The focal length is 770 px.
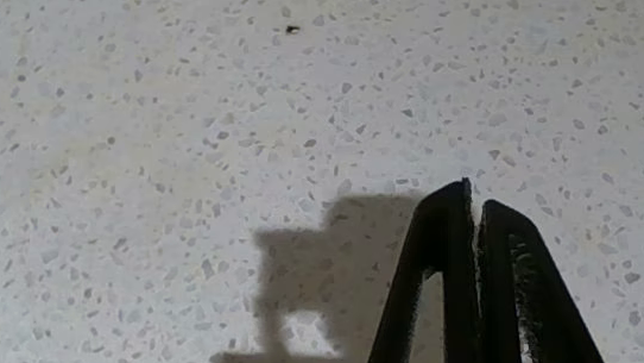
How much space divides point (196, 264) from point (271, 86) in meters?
0.068

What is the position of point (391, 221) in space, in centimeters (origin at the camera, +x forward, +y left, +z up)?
(25.3, -2.3, -1.4)

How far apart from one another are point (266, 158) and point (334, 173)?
0.024 m

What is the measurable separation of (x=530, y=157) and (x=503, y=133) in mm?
12

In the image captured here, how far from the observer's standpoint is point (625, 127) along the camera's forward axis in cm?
25.5

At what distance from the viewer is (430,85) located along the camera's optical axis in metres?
0.270

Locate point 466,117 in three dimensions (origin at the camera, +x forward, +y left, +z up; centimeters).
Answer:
(26.3, -5.0, 2.2)

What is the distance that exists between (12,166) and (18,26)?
5.6 centimetres

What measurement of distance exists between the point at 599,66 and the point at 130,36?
16.8 cm

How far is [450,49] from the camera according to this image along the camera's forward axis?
0.899ft

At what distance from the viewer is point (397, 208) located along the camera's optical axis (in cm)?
25.4

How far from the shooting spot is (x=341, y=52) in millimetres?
279

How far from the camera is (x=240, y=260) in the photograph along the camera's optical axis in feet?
0.834

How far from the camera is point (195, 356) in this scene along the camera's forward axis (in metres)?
0.244

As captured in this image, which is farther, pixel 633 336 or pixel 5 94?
pixel 5 94

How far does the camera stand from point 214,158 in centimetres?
26.9

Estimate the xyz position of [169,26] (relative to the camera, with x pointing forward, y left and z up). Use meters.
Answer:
(0.292, 0.054, 0.055)

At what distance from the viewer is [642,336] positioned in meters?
0.229

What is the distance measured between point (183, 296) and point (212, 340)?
18mm

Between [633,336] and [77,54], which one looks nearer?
[633,336]
